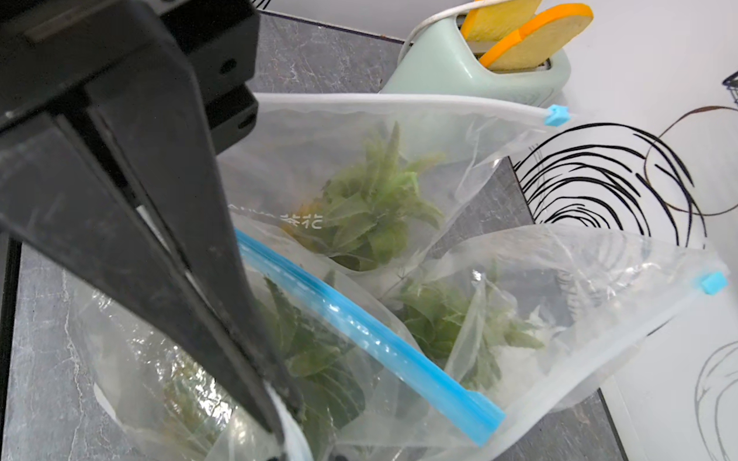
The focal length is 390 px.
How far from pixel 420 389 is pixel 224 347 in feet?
0.30

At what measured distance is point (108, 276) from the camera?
6.6 centimetres

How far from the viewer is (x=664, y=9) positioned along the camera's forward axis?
0.59 m

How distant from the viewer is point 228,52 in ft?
0.35

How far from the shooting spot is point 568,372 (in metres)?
0.22

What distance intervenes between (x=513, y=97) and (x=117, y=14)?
52.6 centimetres

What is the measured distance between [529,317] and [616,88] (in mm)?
542

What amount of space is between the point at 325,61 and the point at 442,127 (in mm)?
440

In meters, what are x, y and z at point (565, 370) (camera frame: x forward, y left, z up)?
(0.218, -0.099, -0.068)

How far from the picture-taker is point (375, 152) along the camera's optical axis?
0.24 meters

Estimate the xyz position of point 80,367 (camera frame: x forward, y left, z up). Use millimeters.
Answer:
(306, 256, -114)

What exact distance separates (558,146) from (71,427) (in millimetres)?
750

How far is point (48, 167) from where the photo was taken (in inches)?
2.35

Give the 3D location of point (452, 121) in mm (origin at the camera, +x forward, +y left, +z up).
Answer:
(244, -46, 59)

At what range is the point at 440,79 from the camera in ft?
1.67

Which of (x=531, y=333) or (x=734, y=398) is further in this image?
(x=734, y=398)

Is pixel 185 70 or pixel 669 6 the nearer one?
pixel 185 70

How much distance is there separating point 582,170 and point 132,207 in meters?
0.72

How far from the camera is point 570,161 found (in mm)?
693

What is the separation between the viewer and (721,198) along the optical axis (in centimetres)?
54.4

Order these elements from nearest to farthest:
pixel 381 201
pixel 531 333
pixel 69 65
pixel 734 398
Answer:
pixel 69 65, pixel 531 333, pixel 381 201, pixel 734 398

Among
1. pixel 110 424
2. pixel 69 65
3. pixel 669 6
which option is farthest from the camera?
pixel 669 6

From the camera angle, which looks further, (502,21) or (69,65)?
(502,21)
